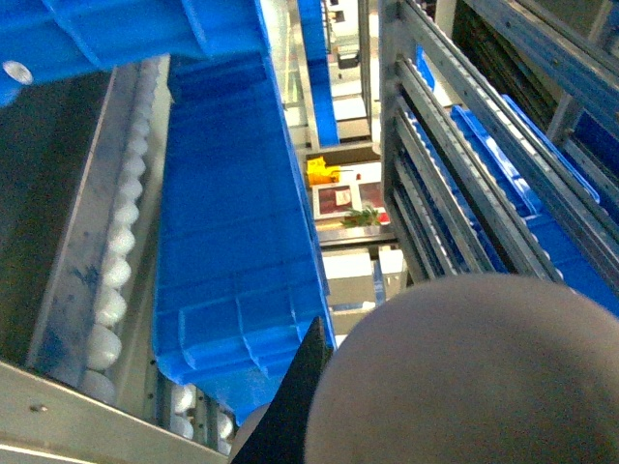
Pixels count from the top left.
From the lens, pixel (x=514, y=284) is about three inches away.
Of pixel (x=563, y=341) and pixel (x=58, y=285), the one sitting further away is pixel (x=58, y=285).
The distance from the camera to pixel (x=473, y=249) is thirty-seven inches.
From where the picture was taken, pixel (x=302, y=377) is about three inches away.
The camera sees pixel (x=205, y=346) at a depth of thirteen inches.
The actual distance between pixel (x=58, y=285) and pixel (x=473, y=249) is close to thirty-four inches.
